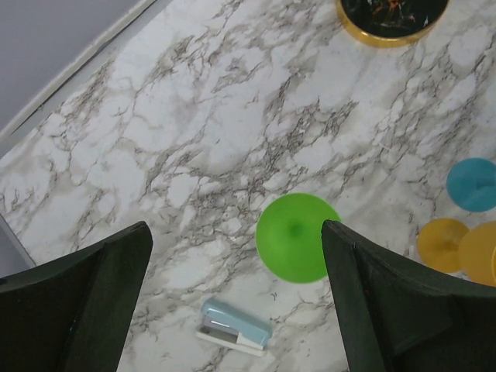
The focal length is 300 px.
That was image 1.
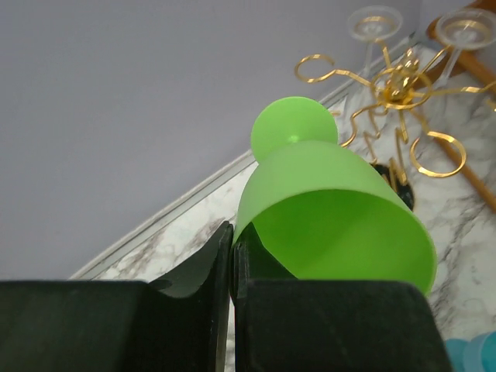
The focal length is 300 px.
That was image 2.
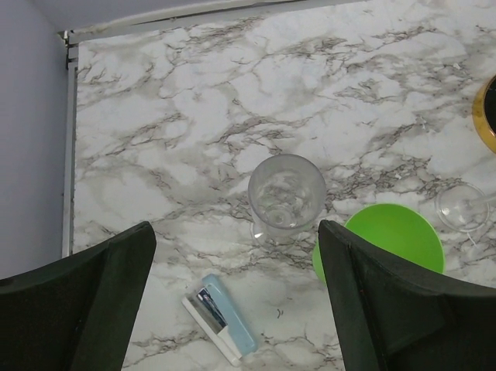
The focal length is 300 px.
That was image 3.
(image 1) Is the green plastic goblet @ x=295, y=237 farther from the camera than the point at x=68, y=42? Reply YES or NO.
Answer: NO
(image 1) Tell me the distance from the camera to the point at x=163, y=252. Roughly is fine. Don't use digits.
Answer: forty-six centimetres
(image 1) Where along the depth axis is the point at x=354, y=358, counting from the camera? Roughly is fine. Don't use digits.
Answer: eleven centimetres
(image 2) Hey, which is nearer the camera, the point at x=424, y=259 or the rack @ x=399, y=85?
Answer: the point at x=424, y=259
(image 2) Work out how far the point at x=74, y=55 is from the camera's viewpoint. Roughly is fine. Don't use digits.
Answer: thirty-nine centimetres
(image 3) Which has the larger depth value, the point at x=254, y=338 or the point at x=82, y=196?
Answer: the point at x=82, y=196
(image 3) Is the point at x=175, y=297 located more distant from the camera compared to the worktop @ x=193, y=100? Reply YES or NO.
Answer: NO
